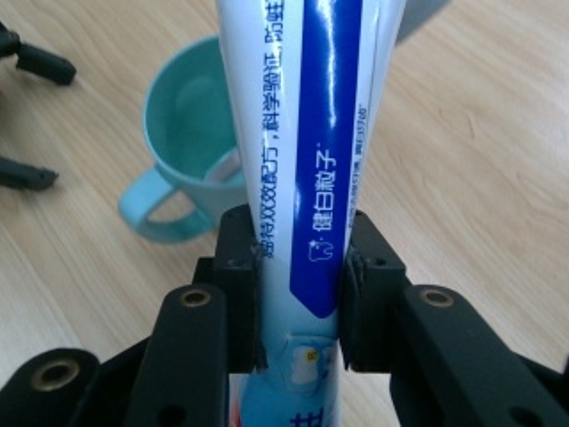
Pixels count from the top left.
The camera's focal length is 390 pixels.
**Depth reading at the surface at 496,292 in cm?**
24.6

**quick check: the surface at 543,280 or the surface at 79,132 closer to cam?**
surface at 543,280

**Who is nearer to the camera, the surface at 4,319 or the surface at 431,54?**
surface at 4,319

